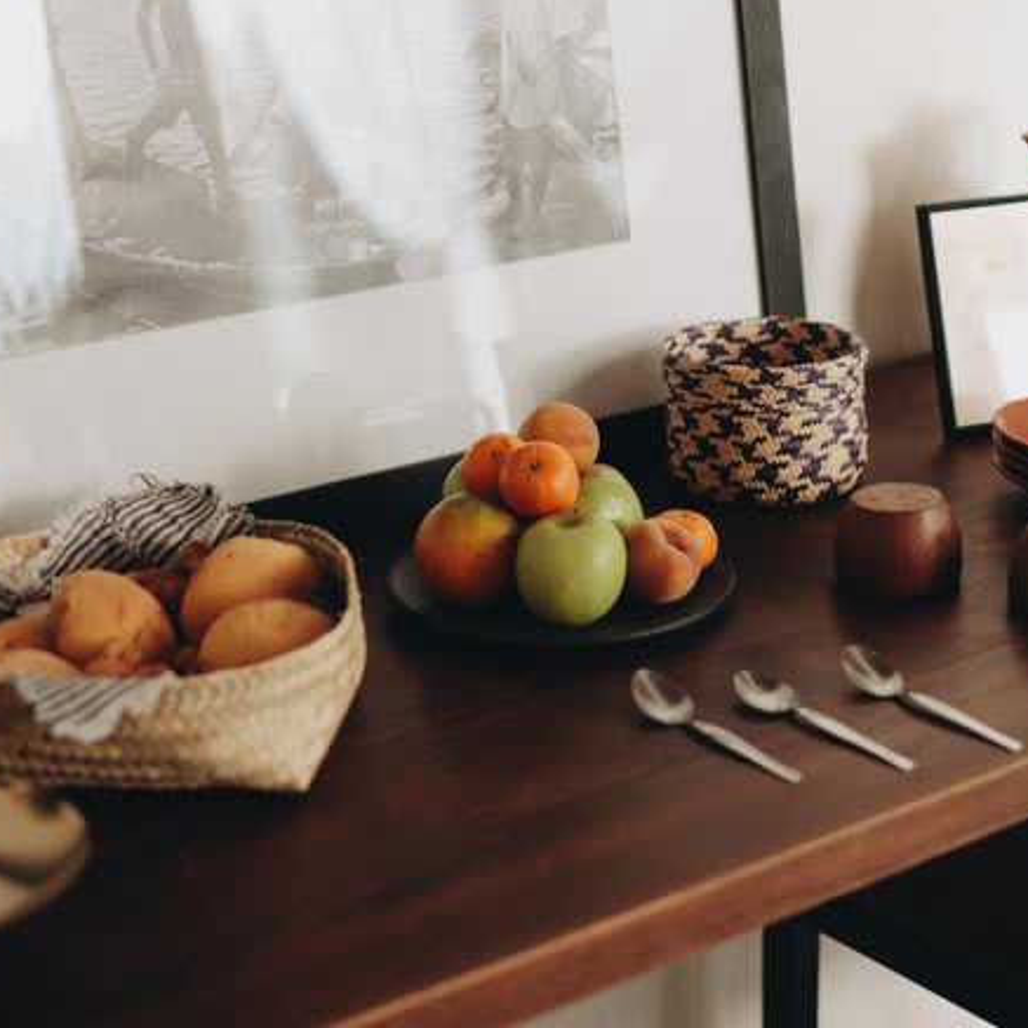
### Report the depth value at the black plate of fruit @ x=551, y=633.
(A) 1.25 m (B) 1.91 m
B

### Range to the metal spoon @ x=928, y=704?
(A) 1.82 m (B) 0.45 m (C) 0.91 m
A

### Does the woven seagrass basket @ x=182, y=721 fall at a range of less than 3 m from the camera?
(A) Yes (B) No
A

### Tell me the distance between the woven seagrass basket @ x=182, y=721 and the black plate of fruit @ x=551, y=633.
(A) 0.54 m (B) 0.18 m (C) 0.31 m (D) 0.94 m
C

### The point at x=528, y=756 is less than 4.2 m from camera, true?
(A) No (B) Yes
B

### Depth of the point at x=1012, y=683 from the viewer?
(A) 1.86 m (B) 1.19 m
A

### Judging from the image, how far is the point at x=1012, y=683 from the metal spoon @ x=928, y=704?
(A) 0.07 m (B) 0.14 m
A

